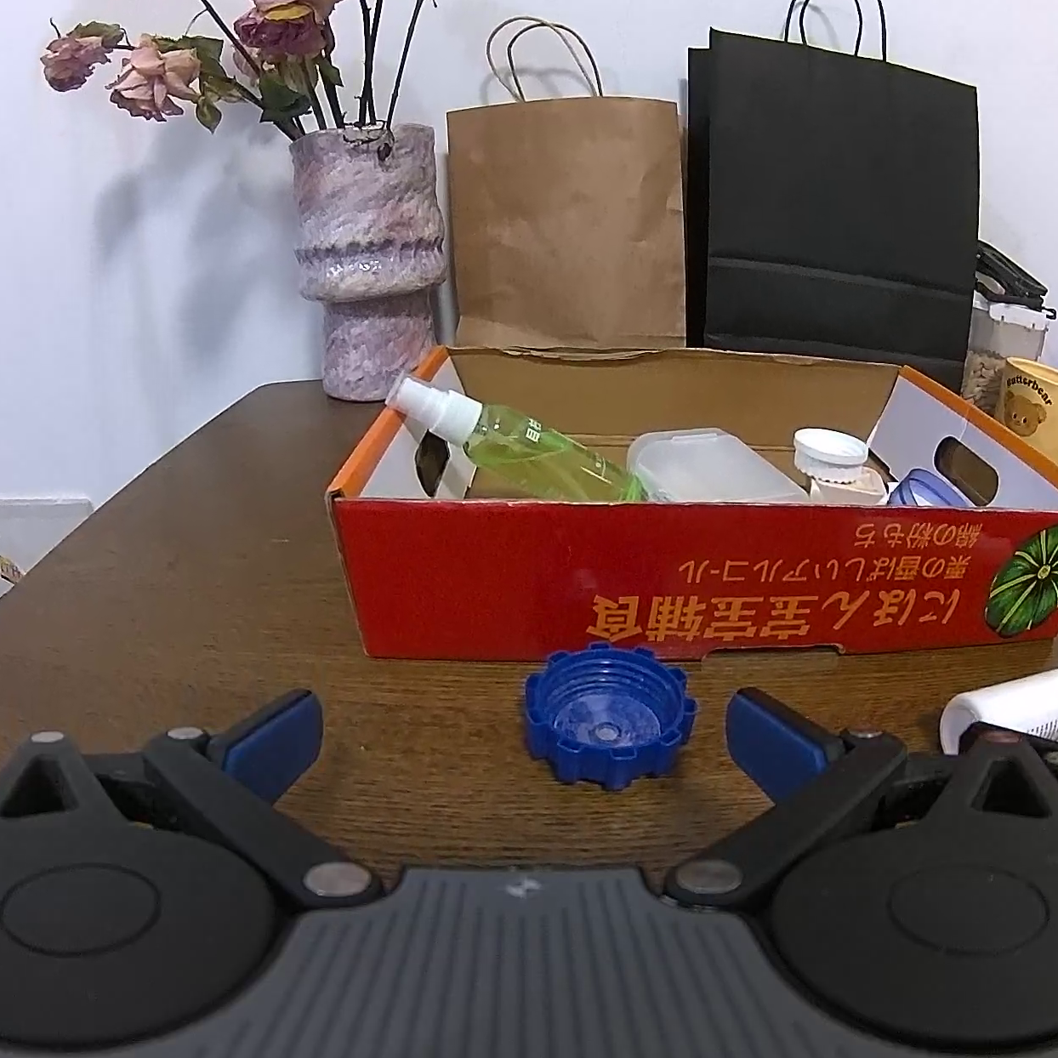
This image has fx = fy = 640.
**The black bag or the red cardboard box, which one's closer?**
The red cardboard box.

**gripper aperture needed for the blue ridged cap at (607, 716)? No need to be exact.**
52mm.

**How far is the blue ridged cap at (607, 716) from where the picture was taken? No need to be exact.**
197mm.

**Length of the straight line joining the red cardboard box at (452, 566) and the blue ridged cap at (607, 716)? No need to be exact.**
73mm.

